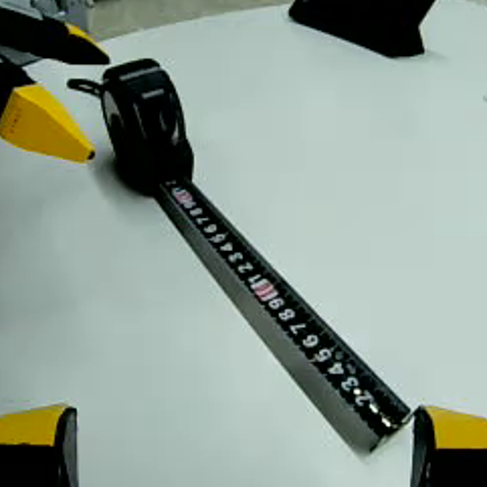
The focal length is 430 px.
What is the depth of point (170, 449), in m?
0.168
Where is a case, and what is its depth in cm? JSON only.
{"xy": [142, 120], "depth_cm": 27.9}
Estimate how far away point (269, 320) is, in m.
0.211
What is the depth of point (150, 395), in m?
0.189
